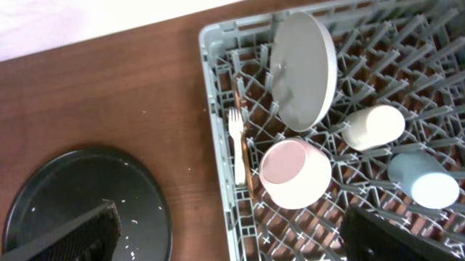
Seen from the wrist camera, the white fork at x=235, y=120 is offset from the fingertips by 6 mm to the right.
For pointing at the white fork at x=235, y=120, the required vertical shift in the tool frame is down.
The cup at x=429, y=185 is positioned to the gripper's right.
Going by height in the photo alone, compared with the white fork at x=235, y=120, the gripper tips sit lower.
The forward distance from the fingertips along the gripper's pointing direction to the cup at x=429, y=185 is 212 mm.
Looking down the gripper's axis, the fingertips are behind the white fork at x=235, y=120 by 335 mm.
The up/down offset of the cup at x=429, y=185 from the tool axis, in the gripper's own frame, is 148 mm down.
